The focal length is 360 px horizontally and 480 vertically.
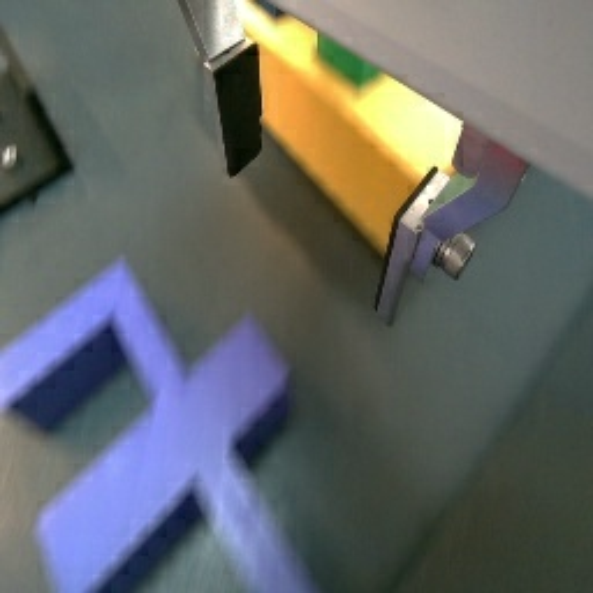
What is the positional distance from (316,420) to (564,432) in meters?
0.104

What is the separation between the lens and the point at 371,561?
0.496 ft

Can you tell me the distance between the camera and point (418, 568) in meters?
0.139

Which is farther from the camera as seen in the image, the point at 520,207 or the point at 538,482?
the point at 520,207

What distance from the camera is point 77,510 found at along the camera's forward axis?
134mm

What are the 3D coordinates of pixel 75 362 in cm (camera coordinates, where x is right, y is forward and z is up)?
(-10.1, 16.8, -2.3)

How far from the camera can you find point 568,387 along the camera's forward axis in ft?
0.523

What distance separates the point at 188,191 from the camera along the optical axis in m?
0.244

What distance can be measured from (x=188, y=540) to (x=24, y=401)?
86 millimetres

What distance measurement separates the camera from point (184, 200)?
240 mm

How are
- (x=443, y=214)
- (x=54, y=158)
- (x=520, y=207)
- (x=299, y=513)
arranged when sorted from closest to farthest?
(x=443, y=214), (x=299, y=513), (x=520, y=207), (x=54, y=158)

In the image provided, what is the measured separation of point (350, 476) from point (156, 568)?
3.51 inches

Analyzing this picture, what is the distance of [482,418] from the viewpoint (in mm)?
175

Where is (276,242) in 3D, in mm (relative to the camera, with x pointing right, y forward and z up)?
(-8, 223, 25)

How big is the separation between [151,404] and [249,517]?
77mm

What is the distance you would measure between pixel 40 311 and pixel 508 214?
28.7 centimetres

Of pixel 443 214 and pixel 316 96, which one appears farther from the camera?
pixel 316 96

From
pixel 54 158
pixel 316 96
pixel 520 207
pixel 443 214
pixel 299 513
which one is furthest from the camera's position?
pixel 54 158

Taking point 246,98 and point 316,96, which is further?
point 316,96

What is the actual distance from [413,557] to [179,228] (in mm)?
186

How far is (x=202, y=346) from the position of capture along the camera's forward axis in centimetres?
19.5

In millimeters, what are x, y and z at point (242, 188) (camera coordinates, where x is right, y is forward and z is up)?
(-32, 243, 54)

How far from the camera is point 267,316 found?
0.662 ft
